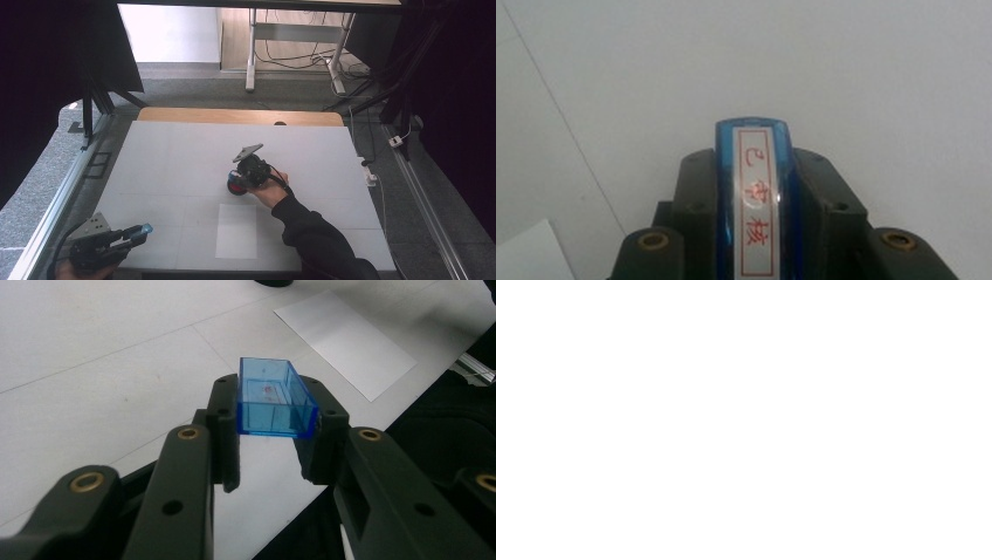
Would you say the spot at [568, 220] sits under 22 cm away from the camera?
Yes
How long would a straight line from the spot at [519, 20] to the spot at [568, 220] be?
About 11.0 cm
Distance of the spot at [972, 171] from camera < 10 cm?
No
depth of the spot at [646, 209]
About 15.2 cm
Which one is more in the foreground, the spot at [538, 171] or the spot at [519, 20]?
The spot at [538, 171]
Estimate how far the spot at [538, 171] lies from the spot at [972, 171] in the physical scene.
About 19.0 cm
